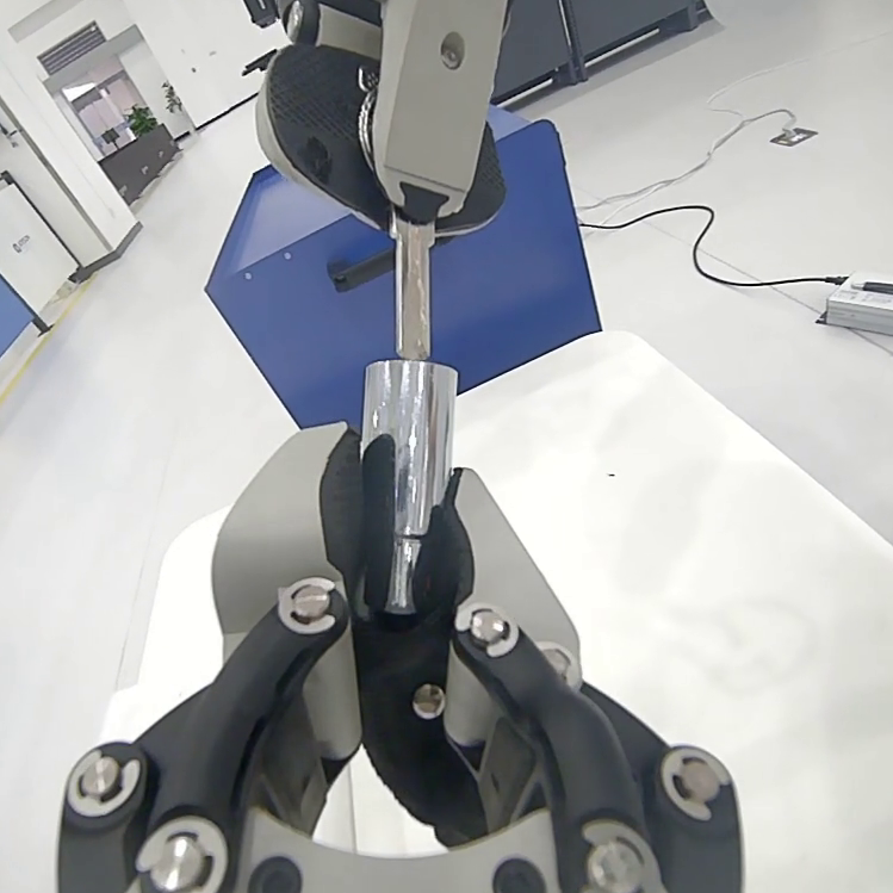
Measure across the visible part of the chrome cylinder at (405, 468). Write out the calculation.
Real size ≈ 5.1 cm
Endpoints: (398, 612), (412, 360)
Apparent size = sqrt((412 - 398)^2 + (612 - 360)^2) = 252 px
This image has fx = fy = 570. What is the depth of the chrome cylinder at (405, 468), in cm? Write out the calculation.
Depth = focal length * real size / apparent size = 570 * 5.1 / 252 = 11.5 cm
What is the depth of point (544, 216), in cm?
61.3
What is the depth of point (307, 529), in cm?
9.6
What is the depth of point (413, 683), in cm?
10.6
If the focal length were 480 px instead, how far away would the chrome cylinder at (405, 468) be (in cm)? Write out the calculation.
Depth = focal length * real size / apparent size = 480 * 5.1 / 252 = 9.7 cm
